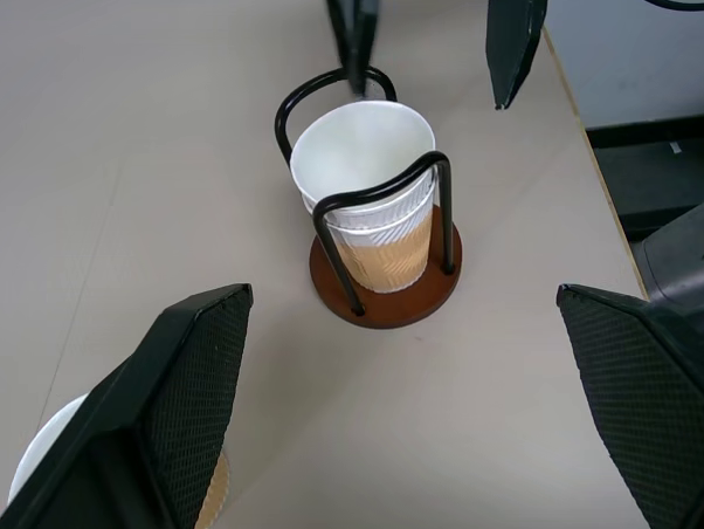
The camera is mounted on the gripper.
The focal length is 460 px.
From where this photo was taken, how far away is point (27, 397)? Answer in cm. 32.3 centimeters
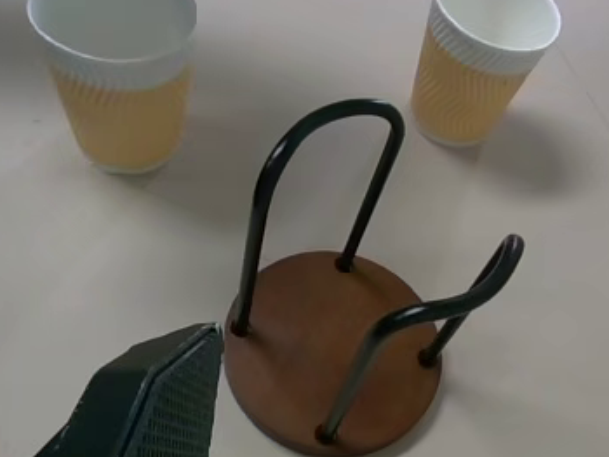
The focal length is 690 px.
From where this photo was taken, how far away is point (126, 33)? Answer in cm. 34.0 centimeters
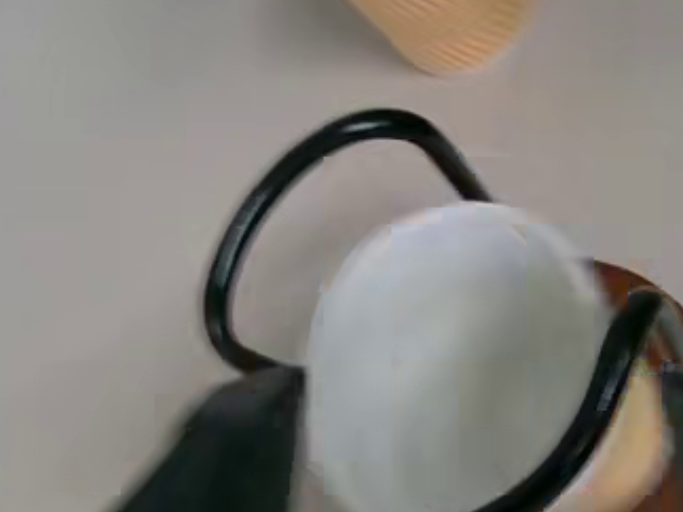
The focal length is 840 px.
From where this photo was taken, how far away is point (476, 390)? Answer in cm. 17.6 centimeters
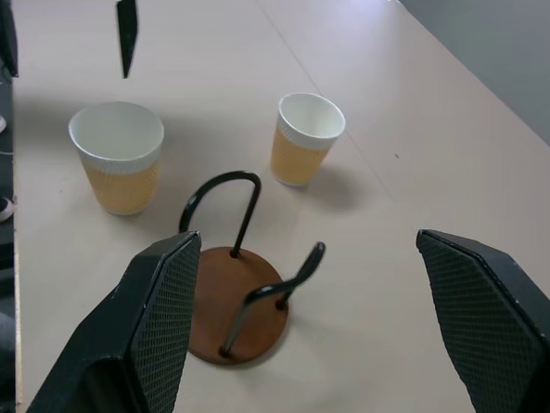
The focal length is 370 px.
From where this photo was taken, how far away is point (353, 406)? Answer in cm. 29.8 centimeters
